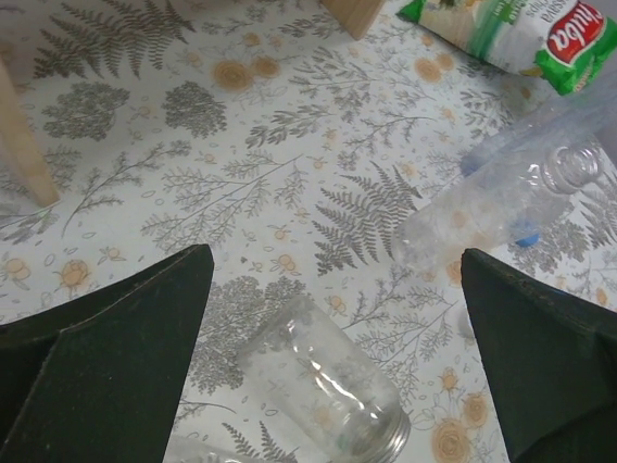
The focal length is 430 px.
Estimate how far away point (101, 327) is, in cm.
8.3
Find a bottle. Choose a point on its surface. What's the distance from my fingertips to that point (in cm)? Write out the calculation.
Where the fingertips would meet: at (335, 257), depth ≈ 14.9 cm
Bottle: at (519, 191), depth ≈ 29.9 cm
Forward = object depth − fingertip depth = 29.9 − 14.9 = 15.0 cm
Right of the fingertips ≈ 12.8 cm
Down from the fingertips ≈ -2.8 cm
Distance = √(forward² + right² + down²) = √(15.0² + 12.8² + (-2.8)²) = 19.9 cm
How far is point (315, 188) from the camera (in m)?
0.427
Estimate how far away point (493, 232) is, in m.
0.339
